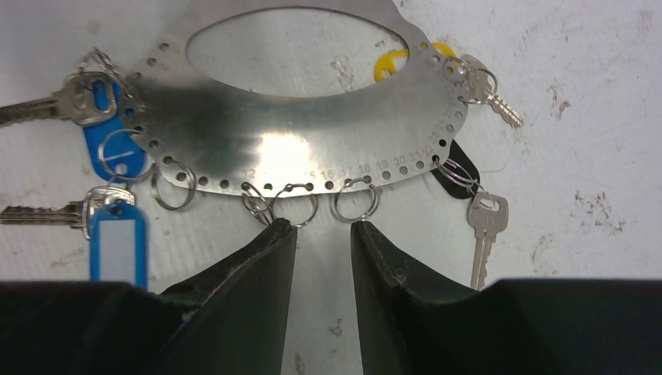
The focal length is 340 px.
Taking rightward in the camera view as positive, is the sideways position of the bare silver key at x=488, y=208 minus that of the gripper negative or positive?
positive

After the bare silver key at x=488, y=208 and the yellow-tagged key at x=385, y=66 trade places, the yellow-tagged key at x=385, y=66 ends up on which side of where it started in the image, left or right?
right

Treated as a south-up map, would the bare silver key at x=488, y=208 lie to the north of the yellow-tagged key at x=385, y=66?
yes

